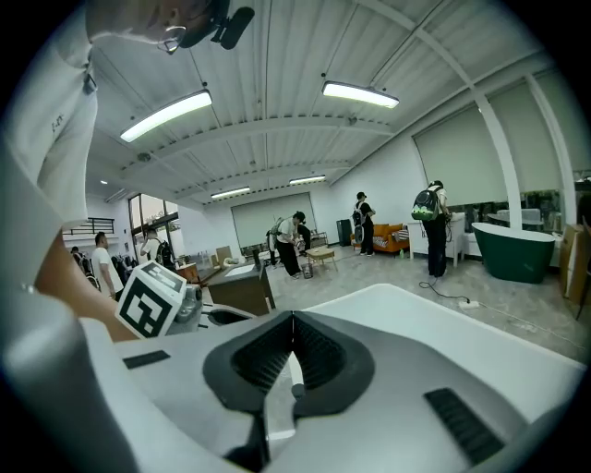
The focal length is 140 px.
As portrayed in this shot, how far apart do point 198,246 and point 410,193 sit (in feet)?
21.337

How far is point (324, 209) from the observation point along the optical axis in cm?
513.5

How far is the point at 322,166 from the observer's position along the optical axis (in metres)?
3.691

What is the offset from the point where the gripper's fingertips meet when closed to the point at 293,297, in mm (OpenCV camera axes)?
(-48, 848, 2013)

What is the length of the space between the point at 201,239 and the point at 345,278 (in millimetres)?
4840

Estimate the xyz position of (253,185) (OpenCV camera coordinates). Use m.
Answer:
(-1.317, -1.701, 4.004)

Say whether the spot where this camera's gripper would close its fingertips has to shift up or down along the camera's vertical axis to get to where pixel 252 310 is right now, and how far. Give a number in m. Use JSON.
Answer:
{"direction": "down", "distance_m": 0.560}

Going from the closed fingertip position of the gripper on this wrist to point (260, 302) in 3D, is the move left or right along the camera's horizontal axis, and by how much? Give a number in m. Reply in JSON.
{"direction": "left", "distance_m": 0.302}

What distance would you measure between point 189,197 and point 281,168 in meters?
2.824

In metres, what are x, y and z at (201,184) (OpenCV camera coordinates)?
(-2.507, -1.499, 3.141)

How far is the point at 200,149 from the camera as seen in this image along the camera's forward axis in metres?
1.889

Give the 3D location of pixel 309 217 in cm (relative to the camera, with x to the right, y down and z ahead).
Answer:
(45.8, -81.1, 480.2)

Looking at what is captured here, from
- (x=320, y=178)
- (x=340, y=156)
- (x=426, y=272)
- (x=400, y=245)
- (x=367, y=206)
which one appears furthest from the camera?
(x=320, y=178)

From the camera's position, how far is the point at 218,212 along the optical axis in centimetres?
447.2

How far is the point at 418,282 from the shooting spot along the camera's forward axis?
1502mm

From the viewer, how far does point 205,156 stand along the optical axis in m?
2.138

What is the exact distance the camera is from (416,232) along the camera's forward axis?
2.098 m

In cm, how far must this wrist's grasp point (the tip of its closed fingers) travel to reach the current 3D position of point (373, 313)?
92.9

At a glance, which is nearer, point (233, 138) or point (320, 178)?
point (233, 138)

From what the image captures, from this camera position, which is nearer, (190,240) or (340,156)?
(340,156)

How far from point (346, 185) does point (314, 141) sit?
245.0cm

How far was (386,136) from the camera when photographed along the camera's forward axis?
2333mm

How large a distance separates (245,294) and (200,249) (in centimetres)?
459.4

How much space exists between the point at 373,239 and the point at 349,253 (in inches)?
32.26

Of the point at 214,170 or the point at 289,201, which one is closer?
the point at 214,170

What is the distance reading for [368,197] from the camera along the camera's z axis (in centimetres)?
374.1

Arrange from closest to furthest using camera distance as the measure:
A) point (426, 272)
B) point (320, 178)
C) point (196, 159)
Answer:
1. point (426, 272)
2. point (196, 159)
3. point (320, 178)
